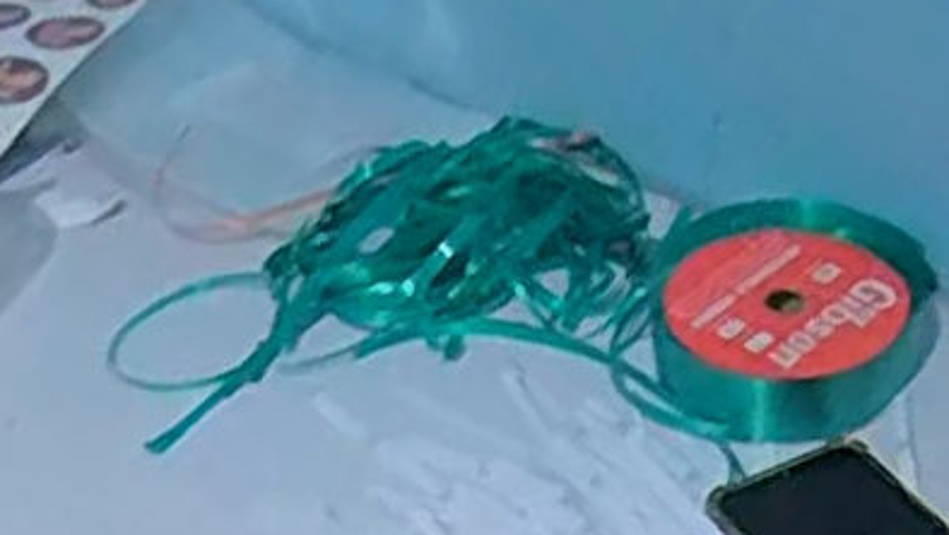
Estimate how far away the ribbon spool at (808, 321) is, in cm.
70.8
